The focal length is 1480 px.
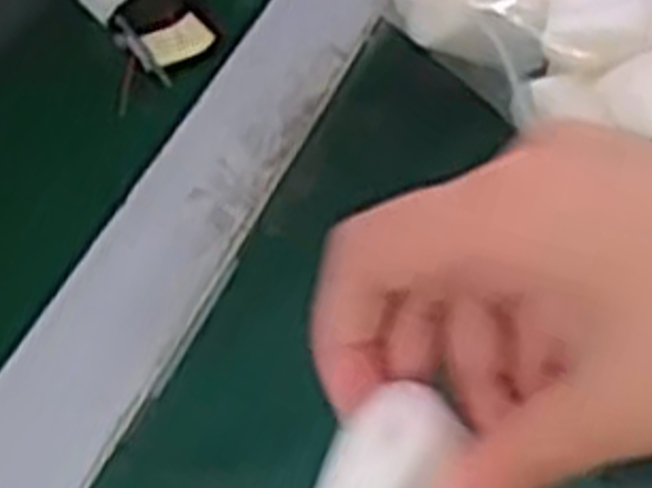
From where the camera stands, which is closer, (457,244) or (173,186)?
(457,244)

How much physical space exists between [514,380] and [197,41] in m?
0.304

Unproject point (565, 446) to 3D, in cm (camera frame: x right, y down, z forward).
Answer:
(4.8, 4.0, 29.4)

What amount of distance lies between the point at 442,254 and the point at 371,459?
0.151 feet

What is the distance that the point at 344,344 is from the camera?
309 mm

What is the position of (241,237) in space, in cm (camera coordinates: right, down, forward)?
(-2.7, -0.2, 48.6)

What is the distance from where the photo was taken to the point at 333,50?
1.835 feet

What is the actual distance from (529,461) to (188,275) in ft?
0.654

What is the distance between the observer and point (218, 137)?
1.743 feet

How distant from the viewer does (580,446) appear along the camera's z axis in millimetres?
293

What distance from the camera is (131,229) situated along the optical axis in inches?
19.35

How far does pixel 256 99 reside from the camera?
1.790 feet

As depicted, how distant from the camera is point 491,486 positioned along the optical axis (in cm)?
30.3

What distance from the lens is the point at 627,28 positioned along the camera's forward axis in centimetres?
46.3

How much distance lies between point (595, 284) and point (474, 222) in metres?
0.027

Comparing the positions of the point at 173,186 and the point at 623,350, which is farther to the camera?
the point at 173,186

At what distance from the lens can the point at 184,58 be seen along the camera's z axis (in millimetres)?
592

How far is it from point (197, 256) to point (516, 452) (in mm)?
203

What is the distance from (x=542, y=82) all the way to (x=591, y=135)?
18.6cm

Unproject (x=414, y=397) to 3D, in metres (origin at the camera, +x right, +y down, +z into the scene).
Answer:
(0.019, 0.032, 0.312)
